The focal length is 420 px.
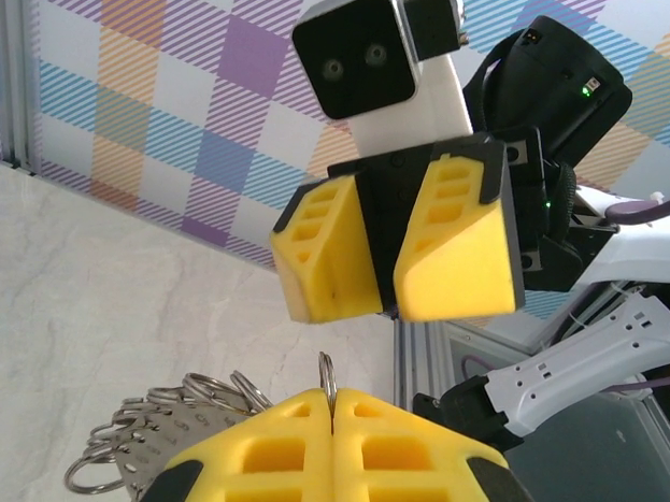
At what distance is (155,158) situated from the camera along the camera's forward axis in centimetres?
71.4

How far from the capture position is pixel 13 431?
1.314 feet

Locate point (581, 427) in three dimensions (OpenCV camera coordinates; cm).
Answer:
(42.6, 30.5, 72.7)

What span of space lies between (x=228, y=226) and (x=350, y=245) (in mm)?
654

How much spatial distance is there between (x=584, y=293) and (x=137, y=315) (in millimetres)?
743

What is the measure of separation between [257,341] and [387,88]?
491 millimetres

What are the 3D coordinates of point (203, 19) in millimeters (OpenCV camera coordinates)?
(-183, -322, 584)

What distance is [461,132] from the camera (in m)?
0.171

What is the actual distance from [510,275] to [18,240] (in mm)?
664

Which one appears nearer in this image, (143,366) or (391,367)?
(143,366)

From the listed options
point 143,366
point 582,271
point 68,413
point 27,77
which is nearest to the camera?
point 582,271

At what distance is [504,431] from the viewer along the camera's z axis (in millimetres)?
450

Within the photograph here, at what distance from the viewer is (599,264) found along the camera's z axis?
0.952 feet

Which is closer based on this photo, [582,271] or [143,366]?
[582,271]

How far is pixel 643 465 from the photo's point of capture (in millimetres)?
713

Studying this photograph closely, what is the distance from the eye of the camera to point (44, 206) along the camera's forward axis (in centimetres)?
63.4

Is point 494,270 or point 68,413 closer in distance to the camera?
point 494,270

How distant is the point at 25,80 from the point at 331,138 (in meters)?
0.483

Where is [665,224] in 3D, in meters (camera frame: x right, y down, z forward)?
(0.235, -0.019, 0.301)

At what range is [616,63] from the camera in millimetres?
559

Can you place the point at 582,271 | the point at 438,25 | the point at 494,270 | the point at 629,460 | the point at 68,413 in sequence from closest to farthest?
1. the point at 494,270
2. the point at 438,25
3. the point at 582,271
4. the point at 68,413
5. the point at 629,460

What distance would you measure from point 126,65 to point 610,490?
0.981m

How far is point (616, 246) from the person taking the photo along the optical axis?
286 millimetres
